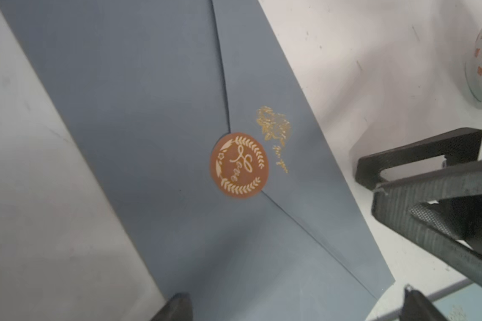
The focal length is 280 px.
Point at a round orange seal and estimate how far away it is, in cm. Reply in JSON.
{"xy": [239, 165], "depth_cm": 14.5}
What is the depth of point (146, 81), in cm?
12.8
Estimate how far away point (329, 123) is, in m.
0.185
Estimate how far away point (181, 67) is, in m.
0.138
